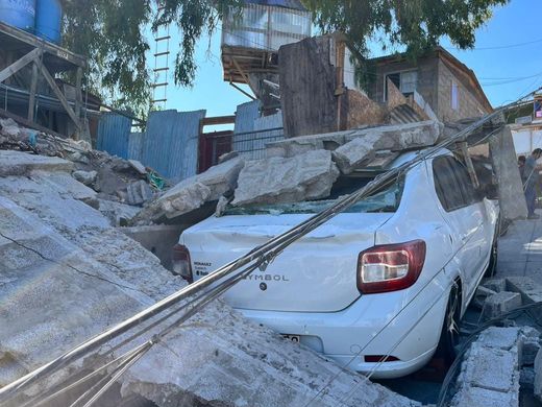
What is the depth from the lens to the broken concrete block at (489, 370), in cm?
285.9
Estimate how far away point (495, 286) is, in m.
5.234
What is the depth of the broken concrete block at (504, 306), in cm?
451.6
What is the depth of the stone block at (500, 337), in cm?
333.4
